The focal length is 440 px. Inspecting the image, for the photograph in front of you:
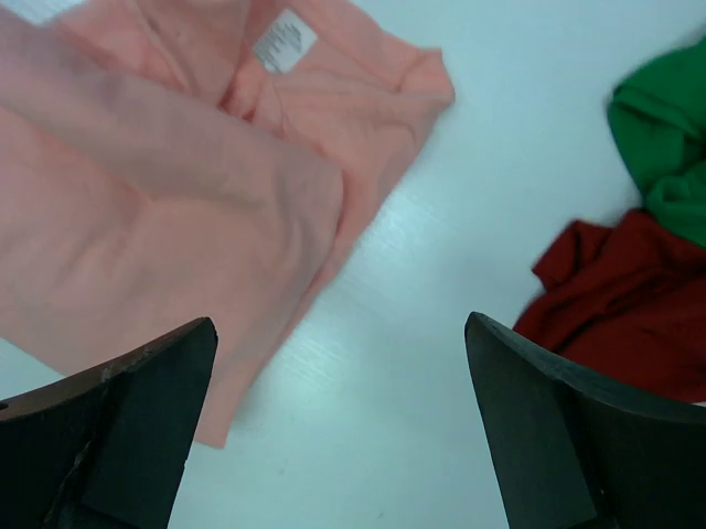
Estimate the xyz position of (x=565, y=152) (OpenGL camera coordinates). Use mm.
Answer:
(145, 79, -298)

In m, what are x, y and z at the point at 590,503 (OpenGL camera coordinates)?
(0.039, -0.039, -0.072)

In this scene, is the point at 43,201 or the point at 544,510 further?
the point at 43,201

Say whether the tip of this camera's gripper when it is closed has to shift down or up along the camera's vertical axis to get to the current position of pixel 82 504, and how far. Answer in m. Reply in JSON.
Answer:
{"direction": "down", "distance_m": 0.023}

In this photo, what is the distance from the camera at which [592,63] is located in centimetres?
28.6

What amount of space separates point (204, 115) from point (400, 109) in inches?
4.57

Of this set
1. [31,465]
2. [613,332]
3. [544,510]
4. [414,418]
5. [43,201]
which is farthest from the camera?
[414,418]

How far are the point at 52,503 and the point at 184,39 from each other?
233 millimetres

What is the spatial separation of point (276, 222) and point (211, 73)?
0.09m

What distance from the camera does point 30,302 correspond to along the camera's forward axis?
0.796 feet

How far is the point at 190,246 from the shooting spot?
9.88 inches

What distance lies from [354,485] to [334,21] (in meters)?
0.33

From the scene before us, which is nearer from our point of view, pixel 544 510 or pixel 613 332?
pixel 544 510

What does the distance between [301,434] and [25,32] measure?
0.29 meters

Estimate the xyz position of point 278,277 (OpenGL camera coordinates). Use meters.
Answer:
(-0.045, -0.006, -0.257)

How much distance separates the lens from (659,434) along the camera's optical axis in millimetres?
55

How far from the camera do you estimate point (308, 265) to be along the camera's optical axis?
10.29 inches

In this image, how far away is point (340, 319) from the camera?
0.31 metres

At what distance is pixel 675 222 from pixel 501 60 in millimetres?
157

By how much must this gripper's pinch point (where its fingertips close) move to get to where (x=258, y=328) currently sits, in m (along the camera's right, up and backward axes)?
(-0.053, -0.018, -0.115)

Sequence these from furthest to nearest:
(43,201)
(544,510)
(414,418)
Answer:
(414,418), (43,201), (544,510)

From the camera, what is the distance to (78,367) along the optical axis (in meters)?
0.26

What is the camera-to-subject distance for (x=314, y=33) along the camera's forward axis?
262 mm

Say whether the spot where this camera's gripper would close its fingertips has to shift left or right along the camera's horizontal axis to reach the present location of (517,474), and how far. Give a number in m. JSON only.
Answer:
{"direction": "right", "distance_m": 0.044}

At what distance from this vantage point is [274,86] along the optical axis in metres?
0.25

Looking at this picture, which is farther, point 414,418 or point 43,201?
point 414,418

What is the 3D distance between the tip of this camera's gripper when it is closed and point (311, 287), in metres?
0.14
